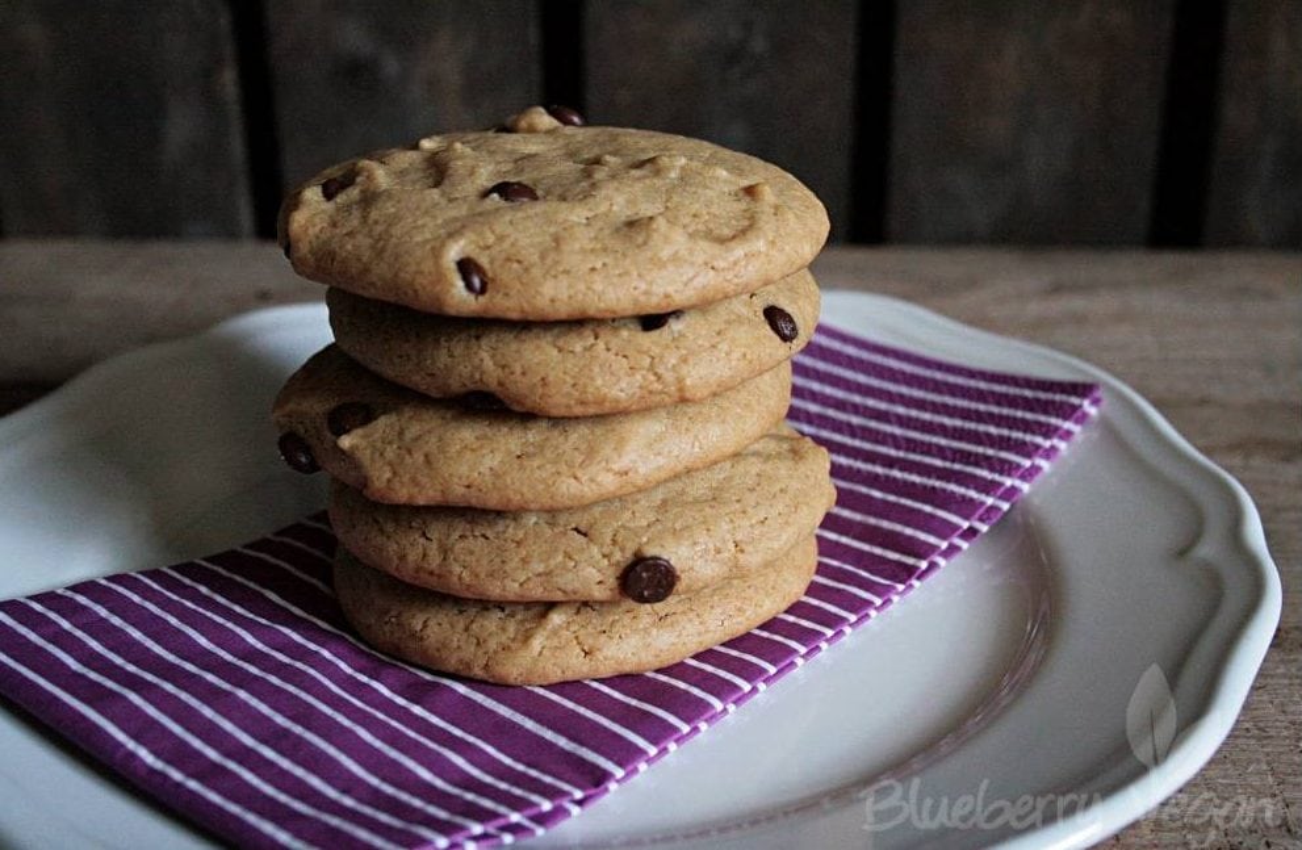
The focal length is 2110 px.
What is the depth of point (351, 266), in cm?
31.8
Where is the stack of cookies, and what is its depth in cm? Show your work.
Location: (557, 394)
Opposite edges: (514, 118), (601, 674)
Size in pixels = √((601 − 514)² + (674 − 118)²) = 563 px
Actual size ≈ 8.8 cm
Depth = focal length × actual size / size in pixels = 2110 × 8.8 / 563 = 33.0 cm
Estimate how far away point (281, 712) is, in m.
0.317
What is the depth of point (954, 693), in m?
0.337
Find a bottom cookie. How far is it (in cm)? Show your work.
Location: (560, 623)
Opposite edges: (359, 631), (800, 595)
Size in pixels = √((800 − 359)² + (631 − 595)²) = 442 px
Actual size ≈ 7.1 cm
Depth = focal length × actual size / size in pixels = 2110 × 7.1 / 442 = 33.9 cm
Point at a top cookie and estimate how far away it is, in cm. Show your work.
Location: (552, 222)
Opposite edges: (284, 226), (824, 222)
Size in pixels = √((824 − 284)² + (226 − 222)²) = 540 px
Actual size ≈ 8.3 cm
Depth = focal length × actual size / size in pixels = 2110 × 8.3 / 540 = 32.4 cm
